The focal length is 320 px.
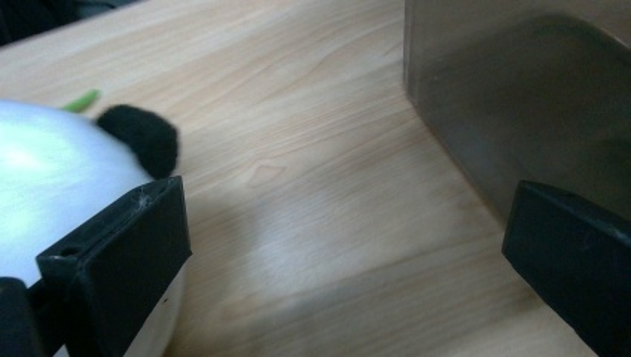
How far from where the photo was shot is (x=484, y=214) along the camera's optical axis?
0.484 feet

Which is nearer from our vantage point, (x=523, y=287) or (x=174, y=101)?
(x=523, y=287)

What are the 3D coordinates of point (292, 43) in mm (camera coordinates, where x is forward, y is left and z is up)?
(212, 15, 89)

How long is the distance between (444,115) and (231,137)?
117 millimetres

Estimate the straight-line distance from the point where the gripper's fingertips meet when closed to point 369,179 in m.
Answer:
0.052

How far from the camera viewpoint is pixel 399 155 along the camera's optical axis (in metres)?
0.166

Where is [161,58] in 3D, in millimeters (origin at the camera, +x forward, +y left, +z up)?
(220, 106, 82)

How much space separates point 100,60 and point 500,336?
28.6cm

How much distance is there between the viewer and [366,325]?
0.433 ft

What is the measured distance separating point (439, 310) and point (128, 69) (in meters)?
0.237

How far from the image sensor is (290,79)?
19.8 cm

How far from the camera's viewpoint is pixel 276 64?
20.5 cm

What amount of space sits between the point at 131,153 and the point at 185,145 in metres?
0.074

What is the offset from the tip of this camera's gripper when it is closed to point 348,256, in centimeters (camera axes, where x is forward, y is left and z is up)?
(3.2, -0.5, -2.8)

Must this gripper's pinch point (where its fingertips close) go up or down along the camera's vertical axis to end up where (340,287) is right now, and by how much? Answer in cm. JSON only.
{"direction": "down", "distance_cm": 4.0}

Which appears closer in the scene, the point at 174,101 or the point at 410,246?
the point at 410,246

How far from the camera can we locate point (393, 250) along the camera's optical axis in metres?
0.144

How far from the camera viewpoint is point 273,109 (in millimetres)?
189

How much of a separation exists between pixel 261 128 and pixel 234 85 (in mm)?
40

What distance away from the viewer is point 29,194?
0.284 ft

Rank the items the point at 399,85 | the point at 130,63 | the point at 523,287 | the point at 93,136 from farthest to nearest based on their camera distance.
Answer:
the point at 130,63 > the point at 399,85 > the point at 523,287 > the point at 93,136

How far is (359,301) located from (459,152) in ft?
0.290

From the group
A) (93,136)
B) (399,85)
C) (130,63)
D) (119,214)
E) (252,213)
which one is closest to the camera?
(119,214)

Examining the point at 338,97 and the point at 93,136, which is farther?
the point at 338,97

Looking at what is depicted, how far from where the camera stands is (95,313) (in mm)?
56

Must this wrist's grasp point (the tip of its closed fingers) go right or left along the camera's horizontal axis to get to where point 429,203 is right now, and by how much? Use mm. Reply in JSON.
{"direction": "right", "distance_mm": 44}

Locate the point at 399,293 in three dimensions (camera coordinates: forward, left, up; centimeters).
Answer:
(13.6, -3.5, -4.9)
